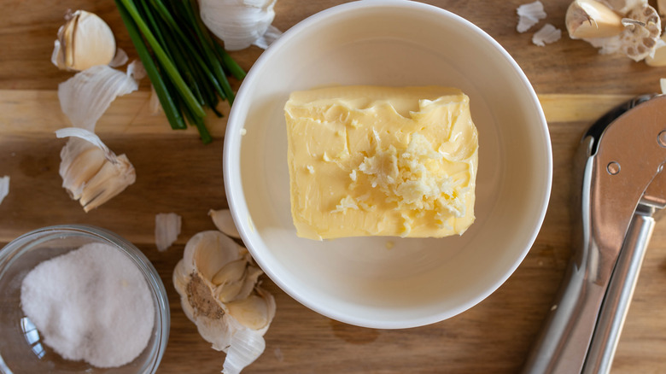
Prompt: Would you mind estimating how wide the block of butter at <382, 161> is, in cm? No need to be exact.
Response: 8 cm

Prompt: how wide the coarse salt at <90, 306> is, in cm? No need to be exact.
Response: 6 cm

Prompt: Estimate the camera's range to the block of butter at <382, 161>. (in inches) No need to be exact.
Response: 10 in

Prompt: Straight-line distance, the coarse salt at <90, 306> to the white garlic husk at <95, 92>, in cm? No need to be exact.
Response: 10 cm

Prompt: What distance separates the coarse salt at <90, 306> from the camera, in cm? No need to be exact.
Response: 30 cm

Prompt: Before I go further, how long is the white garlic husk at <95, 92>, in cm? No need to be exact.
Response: 4 cm

